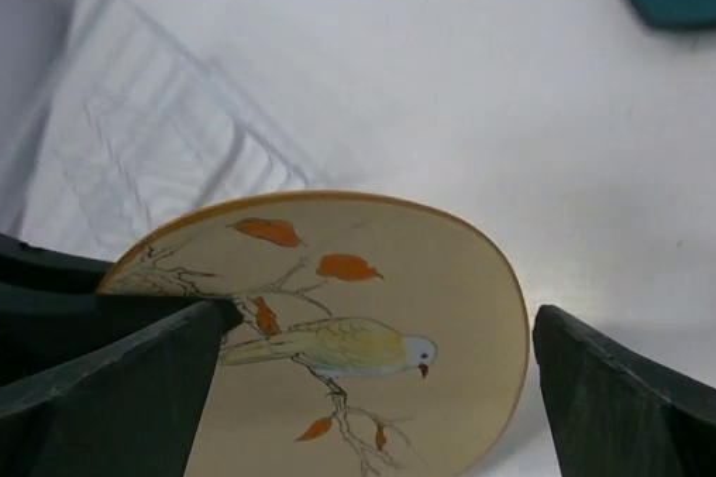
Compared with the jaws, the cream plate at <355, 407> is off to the left.
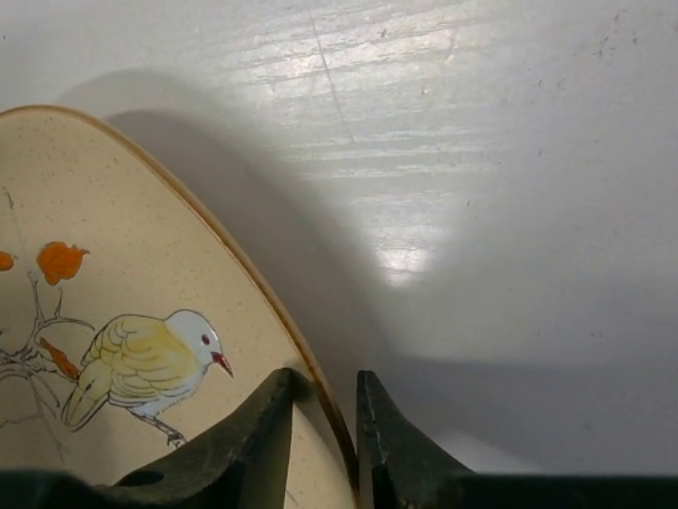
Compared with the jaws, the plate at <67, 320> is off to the left.
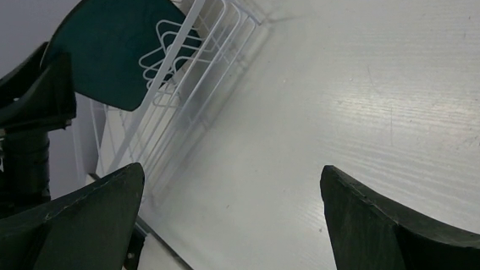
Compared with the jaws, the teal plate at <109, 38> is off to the left.
